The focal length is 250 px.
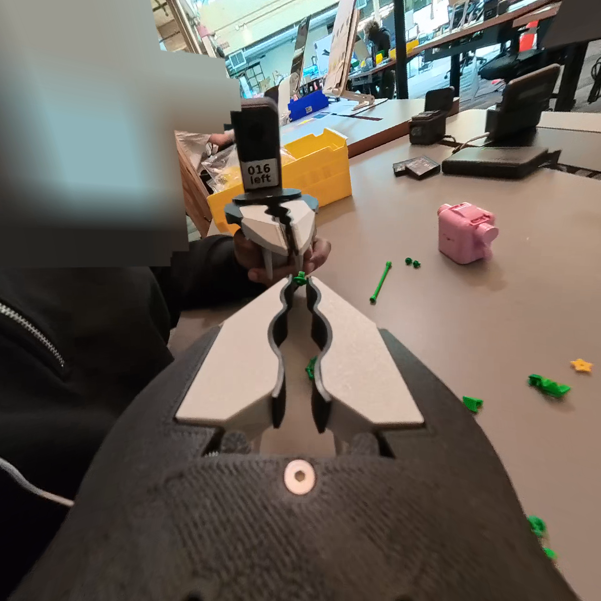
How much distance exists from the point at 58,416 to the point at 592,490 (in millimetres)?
310

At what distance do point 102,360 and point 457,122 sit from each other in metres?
0.856

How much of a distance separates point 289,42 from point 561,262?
22.356 feet

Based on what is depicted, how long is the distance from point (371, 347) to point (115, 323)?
227 millimetres

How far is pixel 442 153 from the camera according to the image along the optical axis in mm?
528

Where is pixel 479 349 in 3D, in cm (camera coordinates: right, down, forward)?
(14.5, 3.9, 20.6)

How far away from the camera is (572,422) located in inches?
6.07

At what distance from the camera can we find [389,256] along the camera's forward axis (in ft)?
1.095

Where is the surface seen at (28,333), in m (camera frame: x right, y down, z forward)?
(-0.183, 0.022, 0.172)

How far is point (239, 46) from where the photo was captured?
16.319ft

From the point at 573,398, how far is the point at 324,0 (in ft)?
23.028

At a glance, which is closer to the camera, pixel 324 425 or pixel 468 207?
pixel 324 425

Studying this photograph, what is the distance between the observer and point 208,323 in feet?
1.187

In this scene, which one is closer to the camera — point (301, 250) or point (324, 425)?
point (324, 425)

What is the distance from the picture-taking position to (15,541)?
134 millimetres

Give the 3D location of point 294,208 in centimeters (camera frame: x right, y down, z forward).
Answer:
(-0.5, -8.1, 22.3)

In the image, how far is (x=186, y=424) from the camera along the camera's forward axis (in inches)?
2.50

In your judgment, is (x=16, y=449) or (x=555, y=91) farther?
(x=555, y=91)

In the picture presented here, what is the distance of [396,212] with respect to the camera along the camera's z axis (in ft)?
1.350

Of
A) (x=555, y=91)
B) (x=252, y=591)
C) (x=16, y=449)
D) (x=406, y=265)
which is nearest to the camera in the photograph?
(x=252, y=591)

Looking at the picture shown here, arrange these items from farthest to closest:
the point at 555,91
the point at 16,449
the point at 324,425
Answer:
the point at 555,91 → the point at 16,449 → the point at 324,425

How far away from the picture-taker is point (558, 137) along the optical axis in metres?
0.411

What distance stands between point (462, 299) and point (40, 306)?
0.358m
